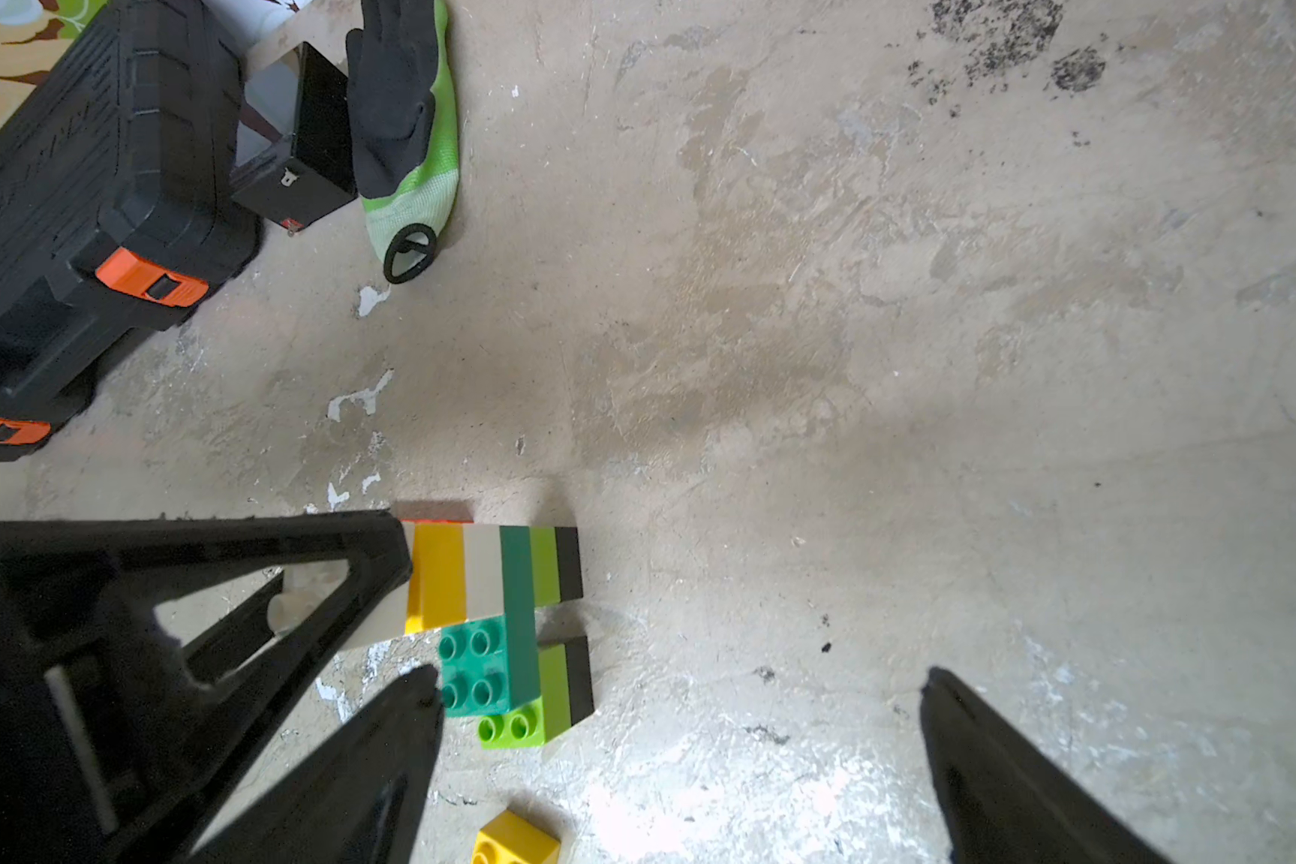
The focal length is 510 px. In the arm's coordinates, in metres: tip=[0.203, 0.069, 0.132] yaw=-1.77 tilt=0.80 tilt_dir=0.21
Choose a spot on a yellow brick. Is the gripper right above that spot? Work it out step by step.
Yellow brick: at (500, 834)
Going straight down, the gripper lands at: (788, 619)
Error right in the picture: about -0.126 m
Error up in the picture: about -0.088 m
Picture right, in the arm's axes = (cos(yaw), sin(yaw)) = (cos(-1.77), sin(-1.77)) = (-0.198, -0.980)
Picture up, in the arm's axes = (-sin(yaw), cos(yaw)) = (0.980, -0.198)
Move = error right * picture right + error up * picture up = -0.126 * (-0.198, -0.980) + (-0.088) * (0.980, -0.198) = (-0.061, 0.141) m
Goal = tip + move = (0.203, 0.069) + (-0.061, 0.141) = (0.142, 0.210) m
Length of the move = sqrt((-0.061)^2 + 0.141^2) = 0.154 m
Lined up (within 0.02 m)? 0.154 >= 0.02, so no
